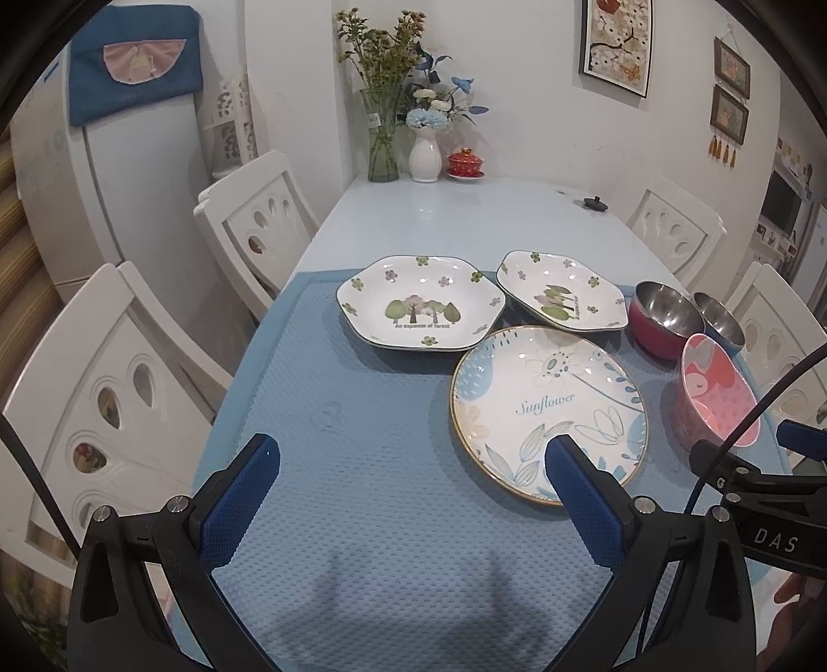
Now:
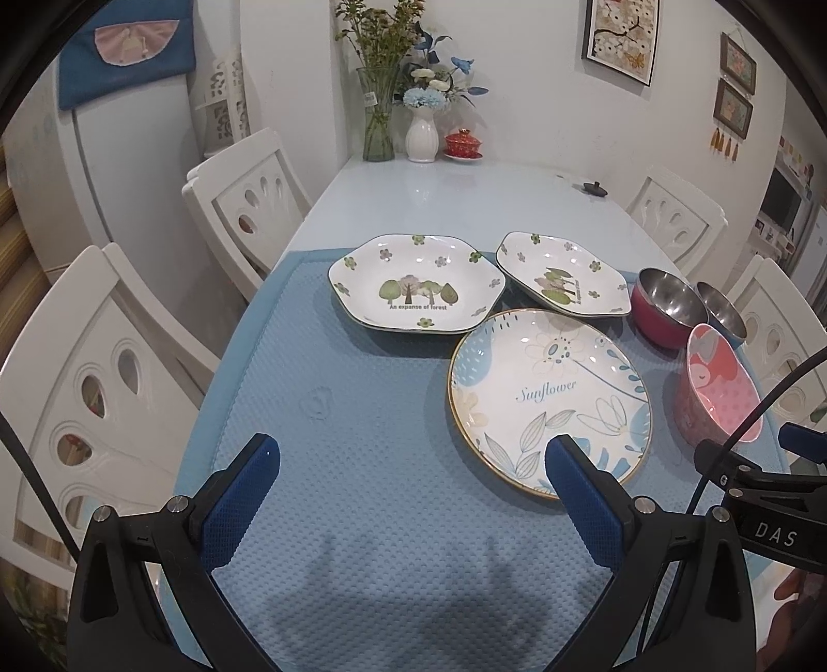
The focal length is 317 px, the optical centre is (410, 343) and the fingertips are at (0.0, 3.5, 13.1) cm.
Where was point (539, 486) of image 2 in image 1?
[537, 493]
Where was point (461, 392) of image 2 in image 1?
[463, 405]
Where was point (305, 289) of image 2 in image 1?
[314, 309]
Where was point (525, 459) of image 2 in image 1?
[525, 468]
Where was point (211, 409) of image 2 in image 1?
[225, 422]
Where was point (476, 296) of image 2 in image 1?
[477, 314]
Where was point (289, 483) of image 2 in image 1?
[301, 491]
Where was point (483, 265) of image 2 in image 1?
[484, 285]
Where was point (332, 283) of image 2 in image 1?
[340, 303]
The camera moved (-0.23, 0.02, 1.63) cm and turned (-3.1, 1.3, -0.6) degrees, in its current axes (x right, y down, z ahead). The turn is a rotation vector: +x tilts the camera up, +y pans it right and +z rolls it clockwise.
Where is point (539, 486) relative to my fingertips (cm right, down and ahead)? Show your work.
Same point in image 1: (537, 493)
Lens distortion: too large to triangulate
Estimated depth ≈ 19.3 cm
Right of the camera ≈ 9.1 cm
Down from the camera ≈ 10.1 cm
From the fingertips = (right, down, depth) - fingertips = (9.1, 10.1, 19.3) - (0.0, 3.5, 13.1) = (9.1, 6.6, 6.2) cm
Would closing now pinch that exact spot? no
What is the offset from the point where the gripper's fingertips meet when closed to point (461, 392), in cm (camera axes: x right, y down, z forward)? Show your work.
Same point in image 1: (463, 405)
Lens distortion: small
Corrected for the turn = (463, 405) rotated by (3.1, -1.3, 0.6) degrees = (455, 388)
Disparity in x = 455 - 461 = -6 px, too small to triangulate
Estimated depth ≈ 24.8 cm
Right of the camera = (x - centre x) · depth / focal length = (461 - 410) · 24.8 / 317 = 4.0 cm
Down from the camera = (y - centre y) · depth / focal length = (392 - 343) · 24.8 / 317 = 3.8 cm
From the fingertips = (right, down, depth) - fingertips = (4.0, 3.8, 24.8) - (0.0, 3.5, 13.1) = (4.0, 0.3, 11.7) cm
Would closing now pinch that exact spot? no
